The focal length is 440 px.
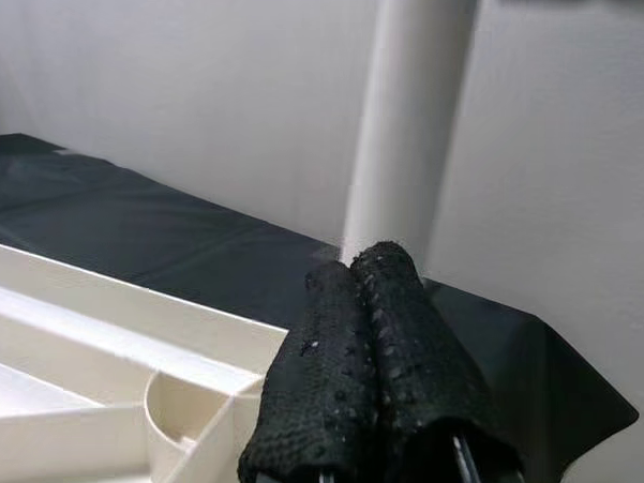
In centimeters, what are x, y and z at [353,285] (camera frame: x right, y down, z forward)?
(0.6, 0.8, 8.3)

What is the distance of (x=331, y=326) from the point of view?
0.067m

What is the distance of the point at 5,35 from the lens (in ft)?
2.606

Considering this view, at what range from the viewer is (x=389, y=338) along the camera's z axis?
0.064 metres

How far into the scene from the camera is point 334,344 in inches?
2.49

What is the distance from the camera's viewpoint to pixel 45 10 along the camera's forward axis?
764mm

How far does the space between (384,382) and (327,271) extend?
0.106ft

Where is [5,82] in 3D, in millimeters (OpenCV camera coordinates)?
(-600, -301, 829)

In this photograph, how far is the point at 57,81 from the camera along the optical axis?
80.7 centimetres

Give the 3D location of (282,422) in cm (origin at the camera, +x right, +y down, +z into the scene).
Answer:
(-0.5, 2.3, 5.7)

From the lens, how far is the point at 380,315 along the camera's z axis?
0.068 m

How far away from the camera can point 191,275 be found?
1.424 ft

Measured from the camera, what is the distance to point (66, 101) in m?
0.807
